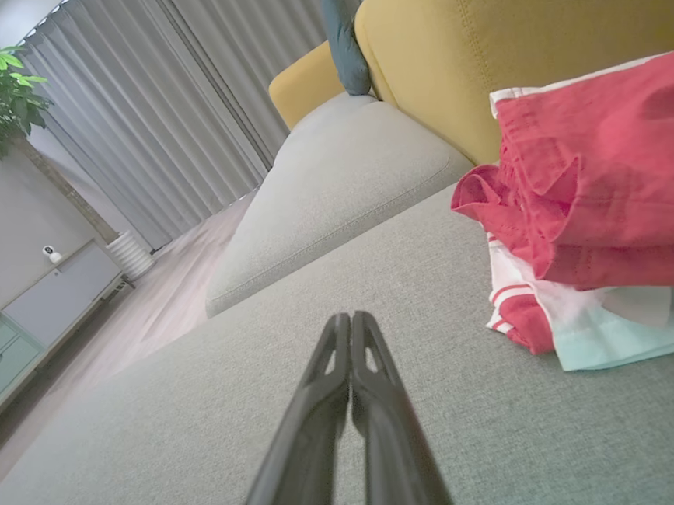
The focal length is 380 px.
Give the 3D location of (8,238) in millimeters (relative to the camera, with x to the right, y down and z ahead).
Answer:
(-2307, -96, 2719)

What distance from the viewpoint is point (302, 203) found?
0.76 meters

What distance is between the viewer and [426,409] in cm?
19.3

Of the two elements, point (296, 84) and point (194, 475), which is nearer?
point (194, 475)

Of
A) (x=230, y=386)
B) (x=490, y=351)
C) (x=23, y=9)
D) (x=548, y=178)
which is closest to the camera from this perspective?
(x=548, y=178)

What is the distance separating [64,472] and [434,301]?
1.331 ft

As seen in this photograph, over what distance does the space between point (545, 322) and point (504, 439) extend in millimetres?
59

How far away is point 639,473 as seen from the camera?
0.416 feet

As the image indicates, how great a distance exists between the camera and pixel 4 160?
3.02 m

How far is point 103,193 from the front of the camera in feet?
12.75

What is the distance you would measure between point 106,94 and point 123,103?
0.530ft

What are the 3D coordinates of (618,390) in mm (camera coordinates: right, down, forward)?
(120, 58, 152)

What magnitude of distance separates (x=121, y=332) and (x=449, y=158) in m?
2.24

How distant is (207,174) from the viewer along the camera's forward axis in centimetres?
383.6

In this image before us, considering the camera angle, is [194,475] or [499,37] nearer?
[194,475]

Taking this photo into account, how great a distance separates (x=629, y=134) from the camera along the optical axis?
0.560ft

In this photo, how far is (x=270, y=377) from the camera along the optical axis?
28.9cm

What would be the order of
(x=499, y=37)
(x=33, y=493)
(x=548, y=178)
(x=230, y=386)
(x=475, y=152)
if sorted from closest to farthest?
(x=548, y=178)
(x=230, y=386)
(x=33, y=493)
(x=499, y=37)
(x=475, y=152)

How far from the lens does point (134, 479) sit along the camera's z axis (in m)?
0.28

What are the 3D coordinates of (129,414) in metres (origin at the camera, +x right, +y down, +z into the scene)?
(-0.214, 0.167, 0.381)

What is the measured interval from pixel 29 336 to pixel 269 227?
2.20 meters

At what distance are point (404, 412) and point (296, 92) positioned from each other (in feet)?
9.59

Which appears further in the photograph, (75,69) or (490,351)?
(75,69)
